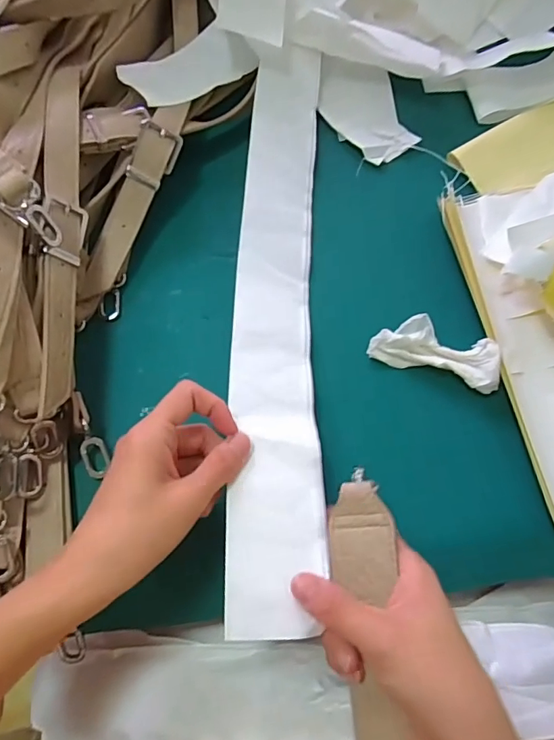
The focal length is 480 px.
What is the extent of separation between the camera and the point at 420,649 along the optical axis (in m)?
0.232

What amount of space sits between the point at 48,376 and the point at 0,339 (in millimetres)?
36

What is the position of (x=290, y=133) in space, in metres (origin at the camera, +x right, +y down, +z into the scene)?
(0.013, -0.214, 0.433)

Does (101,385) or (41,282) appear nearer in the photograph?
(41,282)

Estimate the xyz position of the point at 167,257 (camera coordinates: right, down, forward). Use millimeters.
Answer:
(-94, -97, 410)

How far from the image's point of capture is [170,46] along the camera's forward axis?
0.463 metres

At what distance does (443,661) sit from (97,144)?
16.54 inches

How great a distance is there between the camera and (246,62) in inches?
17.76

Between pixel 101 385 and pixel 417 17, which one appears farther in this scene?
pixel 417 17

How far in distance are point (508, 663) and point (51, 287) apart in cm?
38.6

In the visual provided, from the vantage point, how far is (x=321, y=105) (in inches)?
18.19

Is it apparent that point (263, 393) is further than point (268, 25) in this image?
No

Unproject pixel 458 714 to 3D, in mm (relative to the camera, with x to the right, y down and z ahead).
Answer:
(84, 159, 221)

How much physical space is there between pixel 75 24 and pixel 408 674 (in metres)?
0.585

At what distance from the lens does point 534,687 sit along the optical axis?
11.40 inches

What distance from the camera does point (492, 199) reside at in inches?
16.47

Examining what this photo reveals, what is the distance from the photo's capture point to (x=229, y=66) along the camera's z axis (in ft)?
1.476

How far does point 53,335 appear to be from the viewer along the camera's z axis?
1.028ft

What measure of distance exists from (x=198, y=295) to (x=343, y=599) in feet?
0.833

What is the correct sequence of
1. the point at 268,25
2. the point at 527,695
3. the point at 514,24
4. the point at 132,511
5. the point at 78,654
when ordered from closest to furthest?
the point at 132,511 → the point at 527,695 → the point at 78,654 → the point at 268,25 → the point at 514,24

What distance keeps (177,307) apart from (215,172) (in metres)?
0.144

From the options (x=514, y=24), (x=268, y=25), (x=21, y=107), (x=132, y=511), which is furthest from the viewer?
(x=514, y=24)

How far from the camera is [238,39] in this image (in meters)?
0.448
